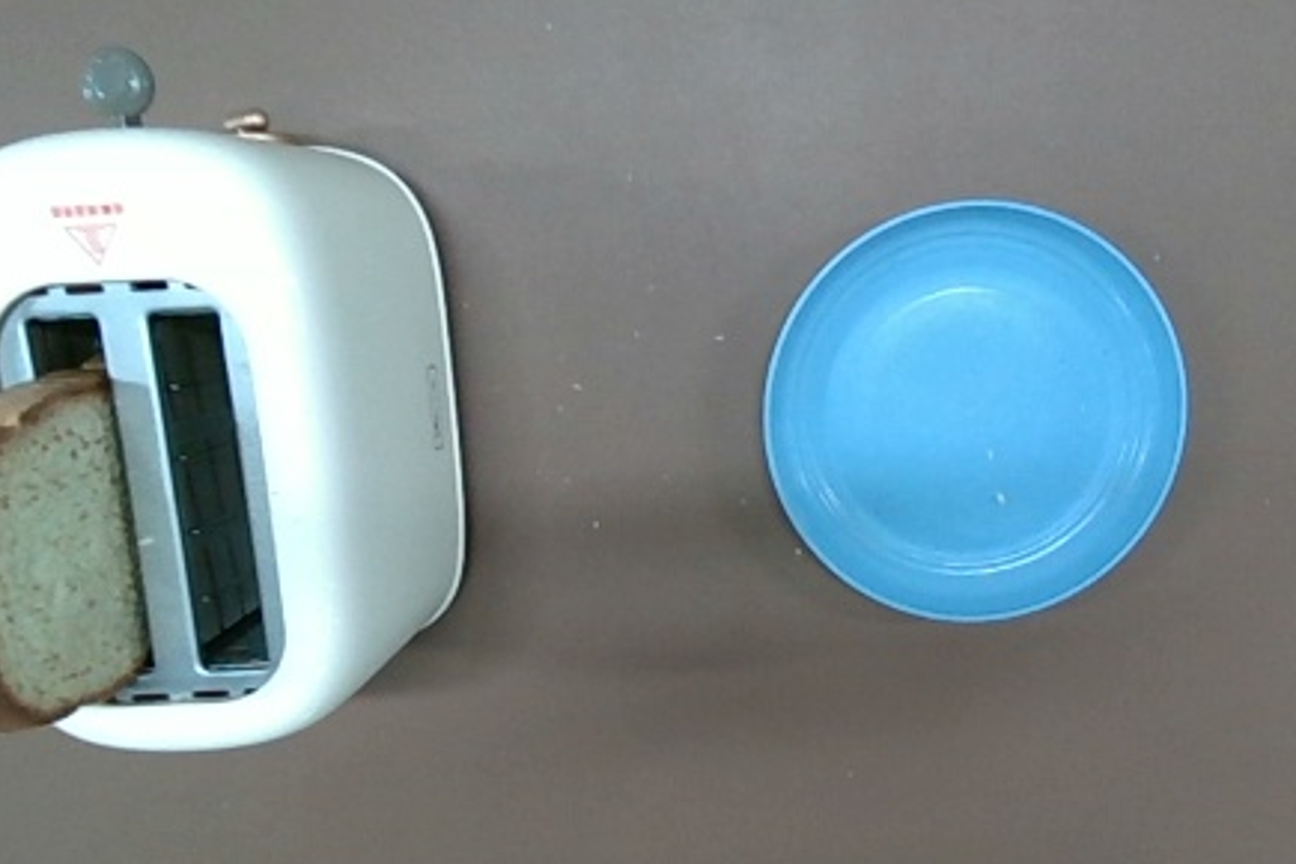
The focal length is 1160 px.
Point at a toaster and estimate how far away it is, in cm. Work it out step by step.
Location: (245, 272)
Edges: (166, 129), (253, 740)
Size in the image = sqrt((253 - 166)^2 + (740 - 129)^2) = 617 px
Physical size: about 21.6 cm
Depth = focal length * physical size / size in the image = 1160 * 21.6 / 617 = 40.6 cm
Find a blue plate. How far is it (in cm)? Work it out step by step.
Location: (975, 379)
Edges: (764, 412), (1187, 412)
Size in the image = 1187 - 764 = 423 px
Physical size: about 19.9 cm
Depth = focal length * physical size / size in the image = 1160 * 19.9 / 423 = 54.6 cm
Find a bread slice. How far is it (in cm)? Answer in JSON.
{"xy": [13, 543], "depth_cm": 35.1}
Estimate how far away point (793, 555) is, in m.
0.576
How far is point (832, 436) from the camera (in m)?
0.556
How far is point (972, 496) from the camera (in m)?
0.564
